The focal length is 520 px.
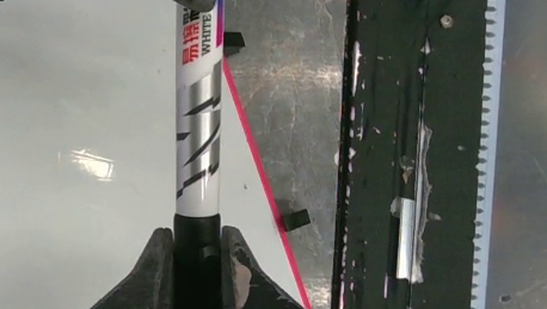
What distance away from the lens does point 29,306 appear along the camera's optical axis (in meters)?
0.262

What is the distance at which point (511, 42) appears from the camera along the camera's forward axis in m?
0.479

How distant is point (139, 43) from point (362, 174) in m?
0.221

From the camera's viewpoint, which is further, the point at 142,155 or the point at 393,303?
the point at 393,303

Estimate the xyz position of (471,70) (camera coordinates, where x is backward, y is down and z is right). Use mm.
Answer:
(-473, -72, 168)

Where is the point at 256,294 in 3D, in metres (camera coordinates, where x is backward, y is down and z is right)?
(-0.094, 0.026, -0.003)

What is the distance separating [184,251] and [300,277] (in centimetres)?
33.2

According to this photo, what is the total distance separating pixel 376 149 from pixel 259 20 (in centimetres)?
15.0

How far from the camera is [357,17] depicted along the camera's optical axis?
1.521ft

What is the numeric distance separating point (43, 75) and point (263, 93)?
199mm

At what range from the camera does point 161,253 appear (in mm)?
116

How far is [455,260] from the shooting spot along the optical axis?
470mm

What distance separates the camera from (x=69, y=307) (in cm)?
27.9

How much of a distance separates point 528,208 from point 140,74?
35.3cm

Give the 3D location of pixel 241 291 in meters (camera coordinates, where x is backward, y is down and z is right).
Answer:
(-0.096, 0.026, -0.006)

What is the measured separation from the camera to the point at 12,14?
292 mm

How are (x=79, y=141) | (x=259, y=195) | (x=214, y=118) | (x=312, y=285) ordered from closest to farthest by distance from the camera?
(x=214, y=118) < (x=79, y=141) < (x=259, y=195) < (x=312, y=285)

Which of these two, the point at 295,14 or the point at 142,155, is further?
the point at 295,14

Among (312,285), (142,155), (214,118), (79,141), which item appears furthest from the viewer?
(312,285)

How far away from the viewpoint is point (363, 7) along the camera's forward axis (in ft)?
1.521

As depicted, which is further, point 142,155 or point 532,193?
point 532,193

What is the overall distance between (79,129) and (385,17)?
0.934ft

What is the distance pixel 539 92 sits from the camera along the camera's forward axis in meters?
0.482
